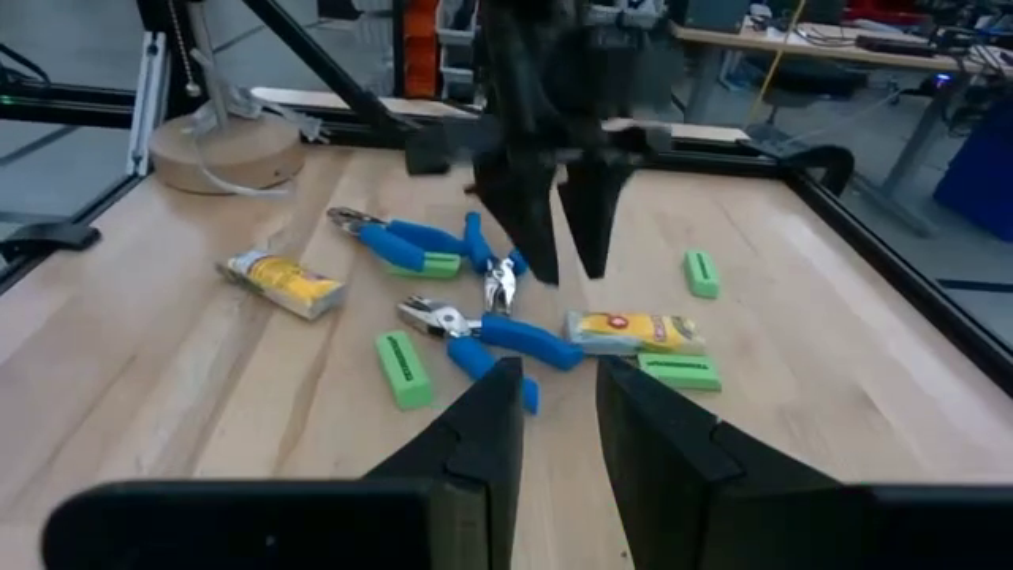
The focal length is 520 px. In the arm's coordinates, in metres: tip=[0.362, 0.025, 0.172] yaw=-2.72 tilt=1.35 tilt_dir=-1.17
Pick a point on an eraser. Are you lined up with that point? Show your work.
Eraser: at (399, 358)
Going straight down, the gripper lands: below the picture
Offset right in the picture: about -0.070 m
Offset up in the picture: about 0.169 m
Picture right, in the arm's axes = (cos(yaw), sin(yaw)) = (cos(-2.72), sin(-2.72)) = (-0.912, -0.409)
Picture up, in the arm's axes = (-sin(yaw), cos(yaw)) = (0.409, -0.912)
Move = offset right * picture right + offset up * picture up = -0.070 * (-0.912, -0.409) + 0.169 * (0.409, -0.912) = (0.133, -0.125) m
New position = tip + move = (0.362, 0.025) + (0.133, -0.125) = (0.495, -0.100) m
Distance to move = sqrt(0.133^2 + (-0.125)^2) = 0.183 m
Lined up (within 0.02 m)? 0.183 >= 0.02, so no
